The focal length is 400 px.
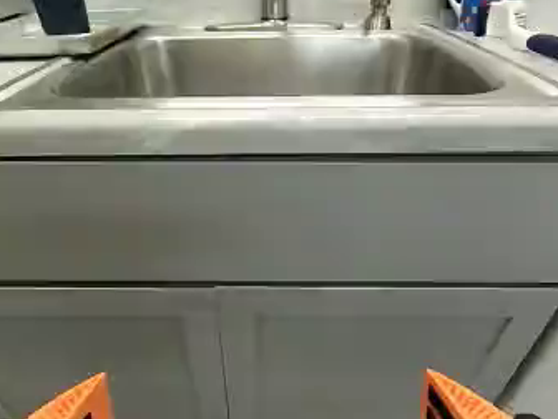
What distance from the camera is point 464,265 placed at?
1.586 ft

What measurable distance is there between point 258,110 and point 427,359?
1.427 ft

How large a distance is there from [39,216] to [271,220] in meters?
0.26

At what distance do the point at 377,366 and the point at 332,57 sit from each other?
566mm

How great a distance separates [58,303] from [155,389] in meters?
0.22

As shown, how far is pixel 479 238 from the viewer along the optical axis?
0.46 meters

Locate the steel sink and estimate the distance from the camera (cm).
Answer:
(271,70), 82.3 cm

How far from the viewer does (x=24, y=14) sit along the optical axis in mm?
776

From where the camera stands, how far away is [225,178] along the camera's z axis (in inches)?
16.44

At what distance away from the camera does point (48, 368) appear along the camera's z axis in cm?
57.5

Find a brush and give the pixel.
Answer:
(557,45)

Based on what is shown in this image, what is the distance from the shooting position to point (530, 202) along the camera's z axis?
1.448 feet

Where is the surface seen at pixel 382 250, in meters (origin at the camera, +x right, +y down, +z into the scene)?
(0.120, 0.049, 0.469)

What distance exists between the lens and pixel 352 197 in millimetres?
433

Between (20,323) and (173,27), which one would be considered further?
(173,27)

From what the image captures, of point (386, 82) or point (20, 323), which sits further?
point (386, 82)

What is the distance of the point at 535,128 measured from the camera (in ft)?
1.32

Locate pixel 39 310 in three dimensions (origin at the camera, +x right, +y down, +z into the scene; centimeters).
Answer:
(-32.6, 13.4, 50.8)

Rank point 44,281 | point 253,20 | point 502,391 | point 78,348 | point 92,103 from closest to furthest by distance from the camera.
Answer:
point 92,103
point 44,281
point 78,348
point 502,391
point 253,20
